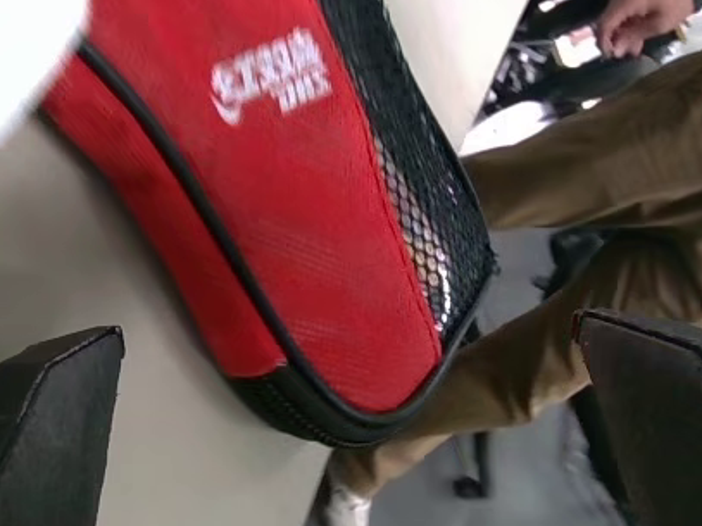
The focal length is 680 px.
Q: Guess how far the surface at x=237, y=71 is from the lens. Answer in meters.
A: About 0.142 m.
Q: Say the depth of the surface at x=594, y=178. Answer in meters.
A: About 0.997 m.
Q: What's the distance to the surface at x=399, y=411 from the camera position, in meters?
A: That's 0.169 m.
Q: For this image, is the surface at x=390, y=235 less than 0.4 m away from the camera? Answer yes or no.
A: Yes
Q: Measure how far the surface at x=357, y=349 and the surface at x=237, y=71 are from each other. Answer in meters.
A: About 0.069 m, straight-line.
Q: Could you estimate how far the surface at x=406, y=318 is from the camera, in meters?
A: About 0.178 m.
Q: The surface at x=399, y=411 and the surface at x=390, y=235: distance, in meters?
A: The distance is about 0.045 m.
